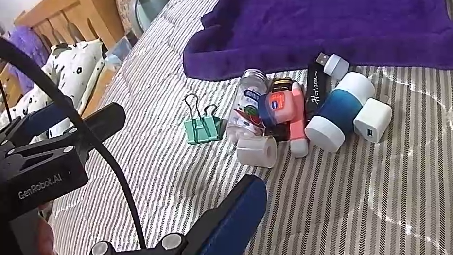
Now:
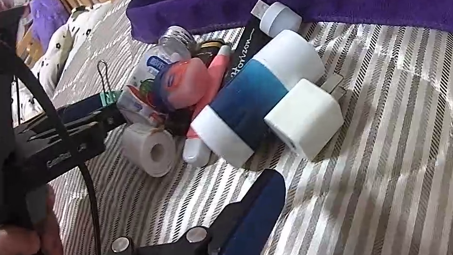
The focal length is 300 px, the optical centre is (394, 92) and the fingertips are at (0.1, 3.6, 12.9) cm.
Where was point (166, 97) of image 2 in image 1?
[272, 116]
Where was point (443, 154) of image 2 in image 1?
[444, 131]
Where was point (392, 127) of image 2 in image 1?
[416, 121]
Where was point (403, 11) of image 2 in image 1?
[407, 59]
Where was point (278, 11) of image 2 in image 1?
[337, 60]
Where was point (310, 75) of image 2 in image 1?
[371, 96]
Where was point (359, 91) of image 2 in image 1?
[394, 104]
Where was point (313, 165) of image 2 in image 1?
[378, 144]
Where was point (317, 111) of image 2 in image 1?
[383, 113]
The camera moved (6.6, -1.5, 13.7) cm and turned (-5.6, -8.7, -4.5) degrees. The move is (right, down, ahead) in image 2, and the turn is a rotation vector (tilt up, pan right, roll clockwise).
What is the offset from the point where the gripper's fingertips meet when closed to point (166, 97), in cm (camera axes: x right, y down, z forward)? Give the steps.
Same point in image 1: (272, 116)
Lens distortion: too large to triangulate
Estimated depth ≈ 14.6 cm
Right of the camera ≈ -14.1 cm
Down from the camera ≈ 0.3 cm
Offset = (right, down, depth) − fingertips = (-14.1, 0.3, 14.6) − (0.1, 3.6, 12.9) = (-14.2, -3.3, 1.7) cm
Between the fingers? no
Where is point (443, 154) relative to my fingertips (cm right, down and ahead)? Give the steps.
Same point in image 1: (444, 131)
Lens distortion: small
Without the rotation = (444, 131) rotated by (5.6, 8.7, 4.5) degrees = (490, 108)
Shift in x = 490 − 443 = 47 px
Pixels from centre = 490 − 394 = 96 px
Depth = (focal length × move right − pixels from centre × move ahead) / shift = (300 × 6.6 − 96 × 13.7) / 47 = (1980 − 1315.2) / 47 = 664.8 / 47 = 14.1 cm
Right of the camera = (x − centre x) × depth / focal length = (443 − 394) × 14.1 / 300 = 2.3 cm
Down from the camera = (y − centre y) × depth / focal length = (154 − 92) × 14.1 / 300 = 2.9 cm
Offset = (right, down, depth) − fingertips = (2.3, 2.9, 14.1) − (0.1, 3.6, 12.9) = (2.2, -0.7, 1.2) cm
Between the fingers? maybe
